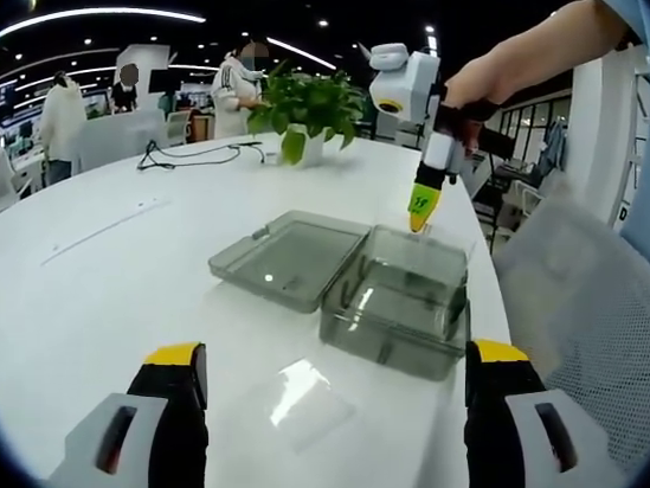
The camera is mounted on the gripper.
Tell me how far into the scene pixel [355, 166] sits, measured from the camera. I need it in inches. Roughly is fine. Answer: 32 inches
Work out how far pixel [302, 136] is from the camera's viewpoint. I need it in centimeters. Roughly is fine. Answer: 63 centimeters
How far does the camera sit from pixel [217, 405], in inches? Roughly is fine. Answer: 5 inches
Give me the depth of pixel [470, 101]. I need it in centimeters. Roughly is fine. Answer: 18 centimeters
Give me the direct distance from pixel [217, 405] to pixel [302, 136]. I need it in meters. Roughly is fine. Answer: 0.63 meters
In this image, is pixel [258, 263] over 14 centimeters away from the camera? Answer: yes
